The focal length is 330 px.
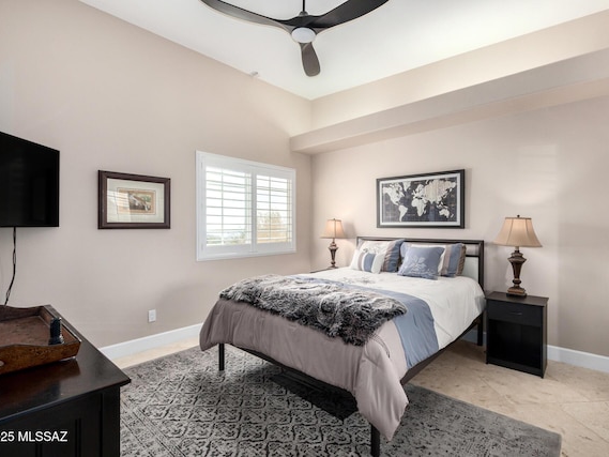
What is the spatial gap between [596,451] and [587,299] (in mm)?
1612

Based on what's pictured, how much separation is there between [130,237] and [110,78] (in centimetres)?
157

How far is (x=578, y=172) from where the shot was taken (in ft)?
9.97

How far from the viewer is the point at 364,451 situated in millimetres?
1937

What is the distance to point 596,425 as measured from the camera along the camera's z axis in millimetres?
2123

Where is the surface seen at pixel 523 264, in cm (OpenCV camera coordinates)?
(226, 38, 335)

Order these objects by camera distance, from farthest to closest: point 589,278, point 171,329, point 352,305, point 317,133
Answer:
1. point 317,133
2. point 171,329
3. point 589,278
4. point 352,305

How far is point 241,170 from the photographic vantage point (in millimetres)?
4476

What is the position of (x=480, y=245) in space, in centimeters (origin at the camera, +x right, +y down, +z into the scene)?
(193, 19, 359)

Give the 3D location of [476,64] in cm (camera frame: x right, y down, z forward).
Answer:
(198, -188, 376)

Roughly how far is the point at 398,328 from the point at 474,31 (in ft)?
10.5

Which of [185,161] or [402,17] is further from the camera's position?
[185,161]

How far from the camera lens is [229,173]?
435cm

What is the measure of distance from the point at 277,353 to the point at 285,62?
352cm

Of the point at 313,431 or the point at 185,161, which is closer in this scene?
the point at 313,431

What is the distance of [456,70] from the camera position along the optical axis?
3.92 meters

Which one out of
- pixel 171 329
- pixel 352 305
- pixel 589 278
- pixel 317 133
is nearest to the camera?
pixel 352 305

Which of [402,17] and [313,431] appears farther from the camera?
[402,17]

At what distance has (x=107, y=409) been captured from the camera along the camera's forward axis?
1150mm

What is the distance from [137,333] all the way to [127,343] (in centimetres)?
12

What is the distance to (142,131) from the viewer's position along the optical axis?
358 centimetres

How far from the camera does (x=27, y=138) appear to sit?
9.55 ft

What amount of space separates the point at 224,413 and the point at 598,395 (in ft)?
9.28
